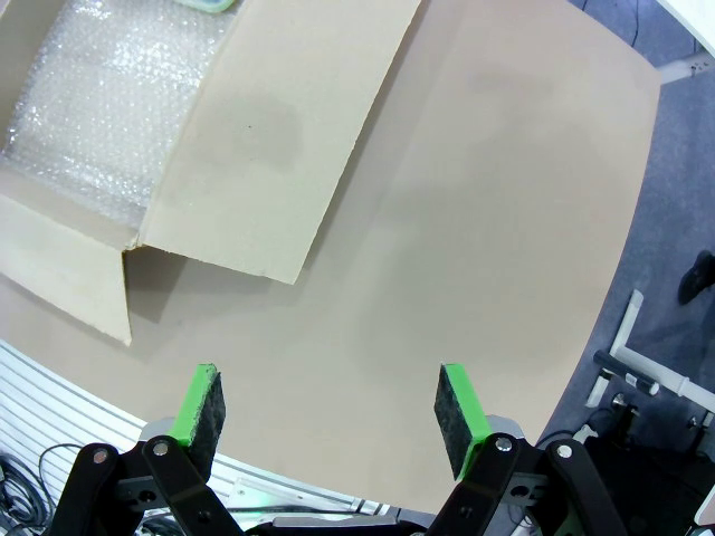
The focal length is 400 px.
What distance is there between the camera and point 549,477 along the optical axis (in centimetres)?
8.6

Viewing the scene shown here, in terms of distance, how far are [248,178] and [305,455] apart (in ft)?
0.910

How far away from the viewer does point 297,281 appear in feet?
1.173

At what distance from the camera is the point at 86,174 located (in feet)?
1.040

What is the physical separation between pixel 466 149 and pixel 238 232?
8.49 inches

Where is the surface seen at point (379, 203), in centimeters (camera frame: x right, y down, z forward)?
(1.9, -6.5, 35.2)

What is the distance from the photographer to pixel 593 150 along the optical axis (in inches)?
14.11

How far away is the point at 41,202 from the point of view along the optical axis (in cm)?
25.0

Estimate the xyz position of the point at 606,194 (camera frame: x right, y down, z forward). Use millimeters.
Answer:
(263, -87, 366)

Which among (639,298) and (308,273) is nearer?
(308,273)

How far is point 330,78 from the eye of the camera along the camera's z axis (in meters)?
0.282

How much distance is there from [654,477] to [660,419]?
1.582ft

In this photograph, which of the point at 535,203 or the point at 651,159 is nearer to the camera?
the point at 535,203

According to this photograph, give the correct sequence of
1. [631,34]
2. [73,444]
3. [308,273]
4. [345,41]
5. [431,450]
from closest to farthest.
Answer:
1. [345,41]
2. [308,273]
3. [431,450]
4. [73,444]
5. [631,34]

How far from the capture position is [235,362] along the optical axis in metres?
0.366

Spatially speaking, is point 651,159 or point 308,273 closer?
point 308,273

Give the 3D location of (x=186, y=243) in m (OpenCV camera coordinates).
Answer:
(-0.121, -0.023, 0.267)

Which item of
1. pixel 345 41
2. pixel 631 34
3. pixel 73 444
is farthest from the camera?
pixel 631 34

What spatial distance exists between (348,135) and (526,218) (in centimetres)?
18.8

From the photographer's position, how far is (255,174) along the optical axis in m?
0.278

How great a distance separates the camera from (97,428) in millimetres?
512

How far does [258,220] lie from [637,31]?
5.751ft

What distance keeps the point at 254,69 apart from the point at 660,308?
1.655 meters
